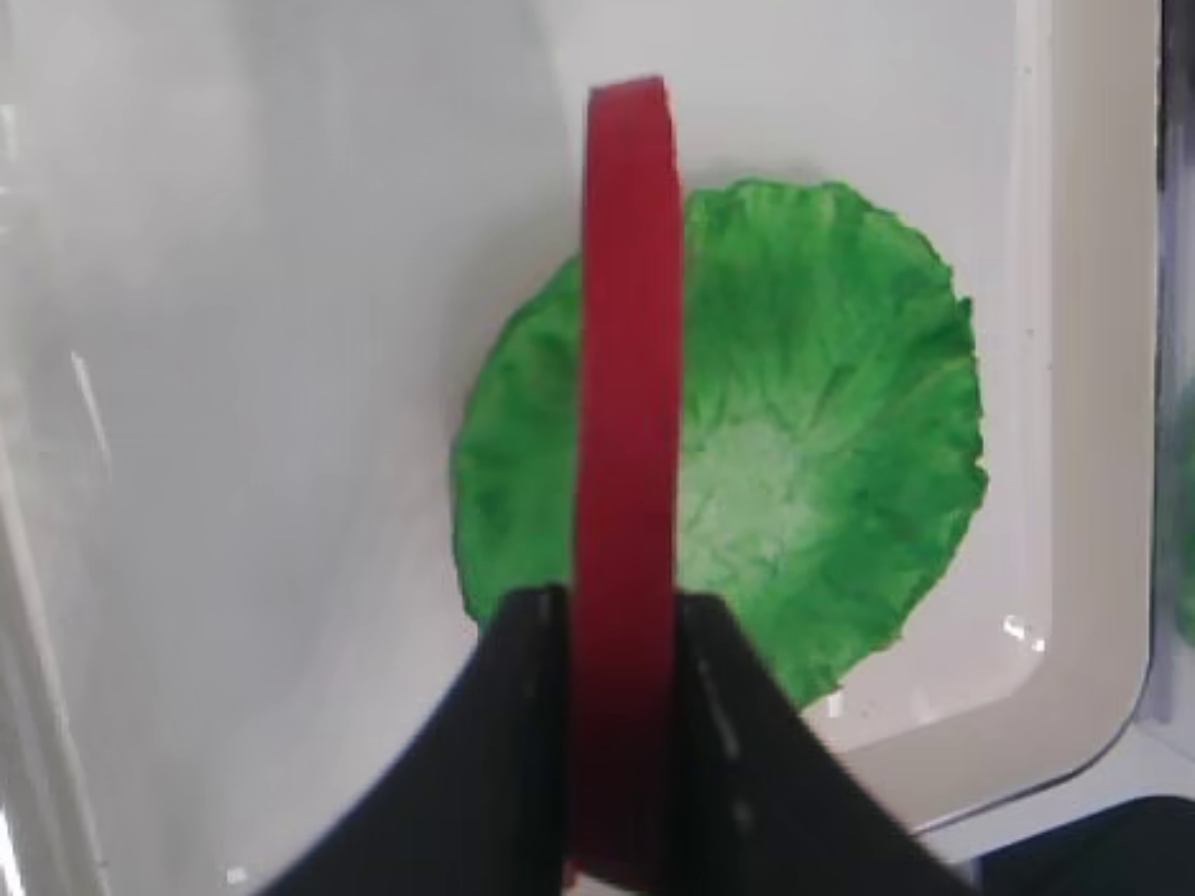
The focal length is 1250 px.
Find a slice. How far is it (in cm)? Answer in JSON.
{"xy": [629, 363], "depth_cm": 10.0}
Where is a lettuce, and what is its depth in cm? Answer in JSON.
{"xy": [805, 437], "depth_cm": 26.2}
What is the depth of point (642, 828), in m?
0.100
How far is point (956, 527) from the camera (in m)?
0.277
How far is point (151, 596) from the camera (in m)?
0.241
